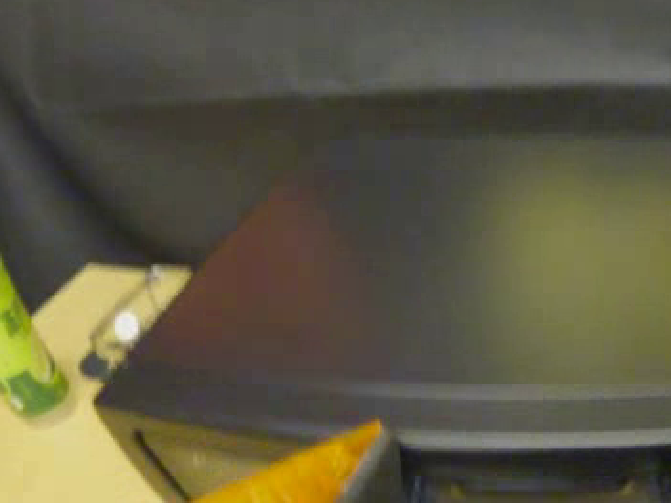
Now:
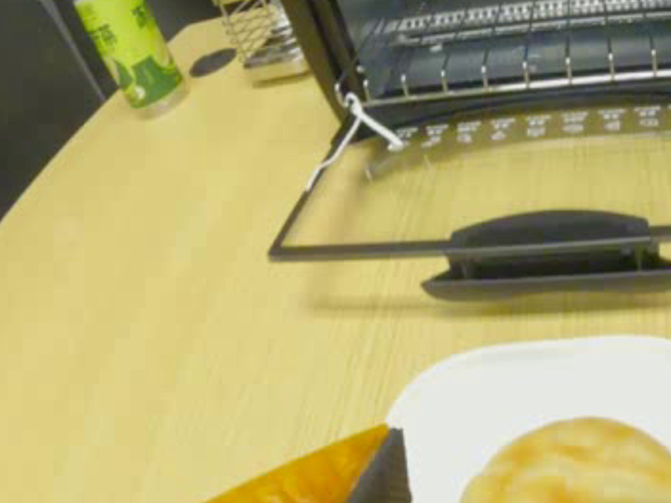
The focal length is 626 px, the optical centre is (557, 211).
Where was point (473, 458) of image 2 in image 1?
out of view
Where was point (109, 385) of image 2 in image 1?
out of view
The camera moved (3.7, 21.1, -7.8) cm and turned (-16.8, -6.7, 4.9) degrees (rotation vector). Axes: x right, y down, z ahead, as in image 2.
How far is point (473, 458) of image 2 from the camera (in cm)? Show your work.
In image 1: out of view, so can't triangulate
Depth ≈ 21.1 cm
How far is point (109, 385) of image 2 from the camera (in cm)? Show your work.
In image 1: out of view, so can't triangulate
Depth ≈ 25.5 cm
